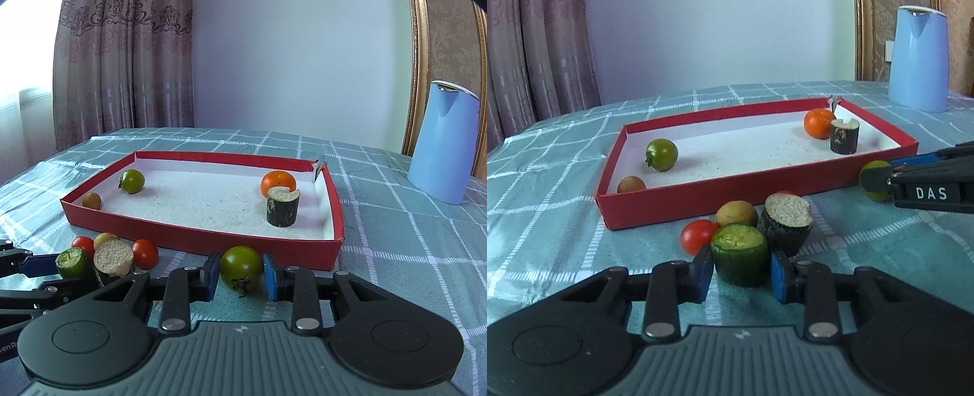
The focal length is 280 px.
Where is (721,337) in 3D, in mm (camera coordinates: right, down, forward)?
(-2, 33, 61)

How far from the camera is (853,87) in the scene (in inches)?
25.10

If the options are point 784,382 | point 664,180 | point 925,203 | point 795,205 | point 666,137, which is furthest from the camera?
point 666,137

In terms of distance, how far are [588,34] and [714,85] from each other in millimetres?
725

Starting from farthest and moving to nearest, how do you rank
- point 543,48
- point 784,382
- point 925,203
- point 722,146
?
point 543,48
point 722,146
point 925,203
point 784,382

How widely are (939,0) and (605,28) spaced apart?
1.554m

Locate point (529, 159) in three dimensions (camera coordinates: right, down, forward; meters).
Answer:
(-0.347, -0.060, 0.383)

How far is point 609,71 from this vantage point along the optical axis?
1197mm

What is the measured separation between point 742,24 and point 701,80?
316 mm

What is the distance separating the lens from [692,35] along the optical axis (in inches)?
42.40

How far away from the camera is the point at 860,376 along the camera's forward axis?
4.4cm

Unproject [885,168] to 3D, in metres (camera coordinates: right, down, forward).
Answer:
(0.117, -0.021, 0.185)

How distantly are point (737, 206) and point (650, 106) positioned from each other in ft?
1.431

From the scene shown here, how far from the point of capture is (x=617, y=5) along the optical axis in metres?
1.007

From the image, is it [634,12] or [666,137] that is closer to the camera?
[666,137]

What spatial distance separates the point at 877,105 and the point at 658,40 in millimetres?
1029

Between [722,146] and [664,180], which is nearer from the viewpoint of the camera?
[664,180]

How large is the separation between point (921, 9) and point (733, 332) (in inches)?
25.70

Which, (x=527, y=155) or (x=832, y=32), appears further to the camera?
(x=832, y=32)

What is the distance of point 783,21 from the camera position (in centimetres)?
99.5

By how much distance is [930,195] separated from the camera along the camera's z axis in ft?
0.395

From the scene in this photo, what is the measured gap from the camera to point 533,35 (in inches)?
28.37

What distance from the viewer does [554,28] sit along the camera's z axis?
34.91 inches
